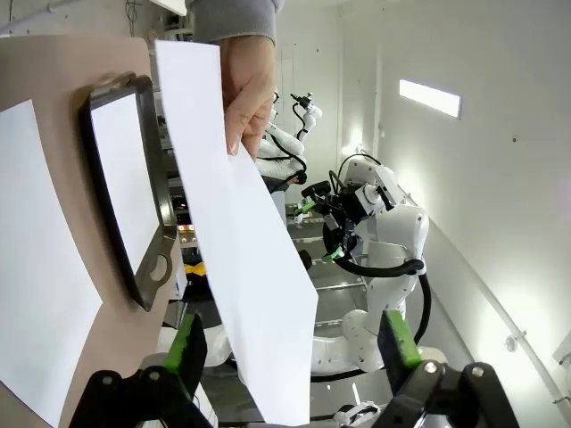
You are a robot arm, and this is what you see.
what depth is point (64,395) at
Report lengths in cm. 26.6cm.
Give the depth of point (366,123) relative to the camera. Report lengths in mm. 4059mm.
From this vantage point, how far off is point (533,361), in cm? 143.0cm.
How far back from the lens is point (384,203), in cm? 58.8cm.
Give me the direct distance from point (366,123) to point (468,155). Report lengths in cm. 209.9cm.
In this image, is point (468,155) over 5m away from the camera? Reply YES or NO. NO.
